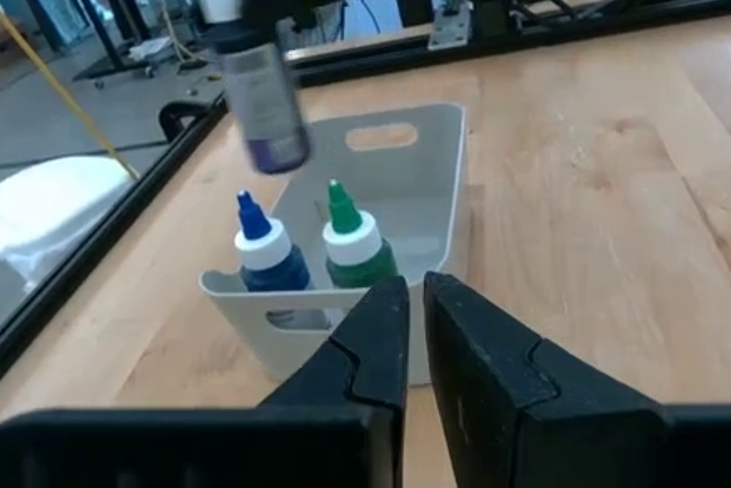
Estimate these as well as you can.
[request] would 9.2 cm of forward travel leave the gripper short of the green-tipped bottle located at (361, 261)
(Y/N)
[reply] Y
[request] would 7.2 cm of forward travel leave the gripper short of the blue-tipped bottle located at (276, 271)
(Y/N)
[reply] Y
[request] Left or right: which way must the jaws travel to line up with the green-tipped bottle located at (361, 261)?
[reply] left
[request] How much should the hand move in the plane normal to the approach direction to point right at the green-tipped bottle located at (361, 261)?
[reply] left: 1.0 cm, then down: 6.6 cm
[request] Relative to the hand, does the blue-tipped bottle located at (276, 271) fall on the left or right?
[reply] left
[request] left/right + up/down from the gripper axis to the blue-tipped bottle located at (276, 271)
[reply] left: 5.4 cm, then down: 7.9 cm
